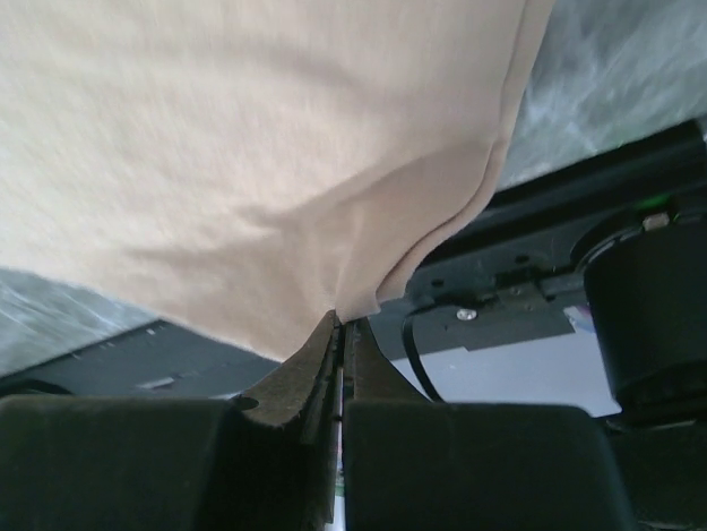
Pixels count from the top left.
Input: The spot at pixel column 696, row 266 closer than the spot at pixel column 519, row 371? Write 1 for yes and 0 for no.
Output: 1
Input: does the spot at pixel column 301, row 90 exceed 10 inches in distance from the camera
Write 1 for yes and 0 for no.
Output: 0
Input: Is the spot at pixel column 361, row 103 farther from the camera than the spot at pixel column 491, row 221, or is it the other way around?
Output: The spot at pixel column 491, row 221.
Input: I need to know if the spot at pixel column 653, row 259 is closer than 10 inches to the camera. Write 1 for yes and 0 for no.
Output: 1
